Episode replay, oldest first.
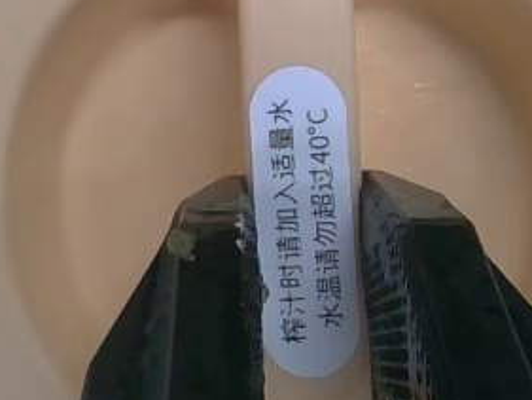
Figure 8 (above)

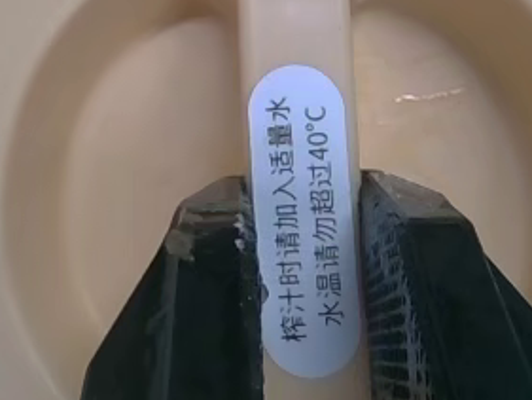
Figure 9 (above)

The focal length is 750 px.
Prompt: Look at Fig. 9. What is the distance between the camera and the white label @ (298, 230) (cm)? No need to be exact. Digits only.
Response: 10

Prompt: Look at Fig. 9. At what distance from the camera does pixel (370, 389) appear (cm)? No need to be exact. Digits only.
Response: 10

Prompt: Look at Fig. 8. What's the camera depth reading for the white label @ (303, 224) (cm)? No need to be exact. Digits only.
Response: 10

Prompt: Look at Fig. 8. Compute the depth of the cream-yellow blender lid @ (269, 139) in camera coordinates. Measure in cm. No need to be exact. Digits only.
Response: 10

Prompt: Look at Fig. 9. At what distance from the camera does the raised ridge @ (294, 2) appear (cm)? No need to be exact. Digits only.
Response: 10

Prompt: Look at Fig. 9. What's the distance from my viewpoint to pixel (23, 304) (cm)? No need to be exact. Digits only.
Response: 10

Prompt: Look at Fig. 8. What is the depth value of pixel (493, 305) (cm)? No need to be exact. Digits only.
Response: 7

